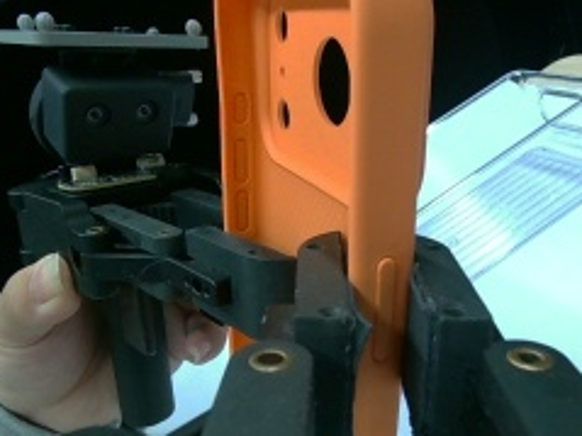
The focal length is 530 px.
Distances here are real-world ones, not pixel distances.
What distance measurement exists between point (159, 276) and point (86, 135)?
0.246 ft

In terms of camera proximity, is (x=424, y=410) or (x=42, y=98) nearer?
(x=424, y=410)

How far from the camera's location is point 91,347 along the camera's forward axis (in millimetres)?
224

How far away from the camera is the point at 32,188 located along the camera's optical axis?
0.649ft

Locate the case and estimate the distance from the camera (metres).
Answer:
[325, 161], 0.105 metres

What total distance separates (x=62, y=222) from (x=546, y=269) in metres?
0.291

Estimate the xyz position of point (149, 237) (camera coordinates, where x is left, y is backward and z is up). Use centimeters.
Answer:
(4.0, -15.4, -0.6)

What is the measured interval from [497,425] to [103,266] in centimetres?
12.1

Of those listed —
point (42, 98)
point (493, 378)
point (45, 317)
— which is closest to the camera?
point (493, 378)

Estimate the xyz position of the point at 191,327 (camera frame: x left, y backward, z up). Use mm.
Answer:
(39, -212, -44)

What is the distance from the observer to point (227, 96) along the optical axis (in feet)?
0.452

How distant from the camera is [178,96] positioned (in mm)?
216

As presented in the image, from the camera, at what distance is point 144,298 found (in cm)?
17.2

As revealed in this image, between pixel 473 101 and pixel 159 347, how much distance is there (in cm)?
50.9

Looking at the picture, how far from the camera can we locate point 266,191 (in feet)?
0.469

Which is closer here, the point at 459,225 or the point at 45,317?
the point at 45,317

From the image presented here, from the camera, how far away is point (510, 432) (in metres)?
0.059

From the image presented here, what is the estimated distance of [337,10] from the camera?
0.095 meters
